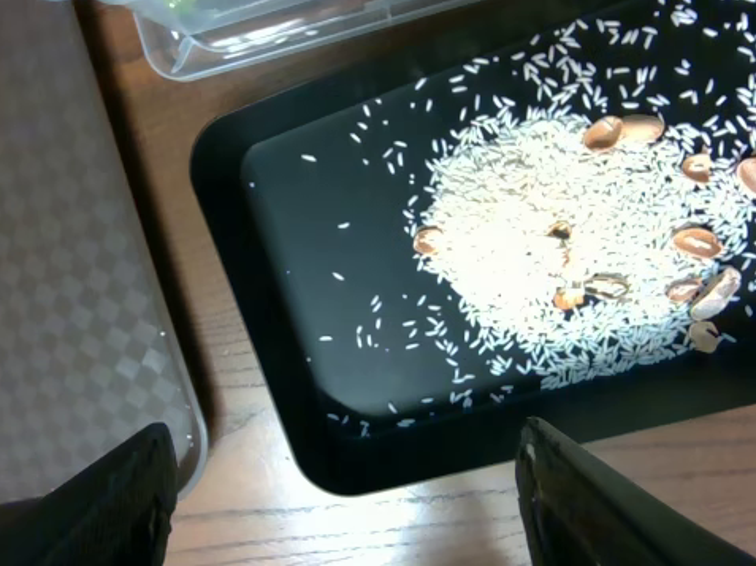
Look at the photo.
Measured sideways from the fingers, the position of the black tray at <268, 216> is four centimetres left.
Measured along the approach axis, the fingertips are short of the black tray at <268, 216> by eighteen centimetres.
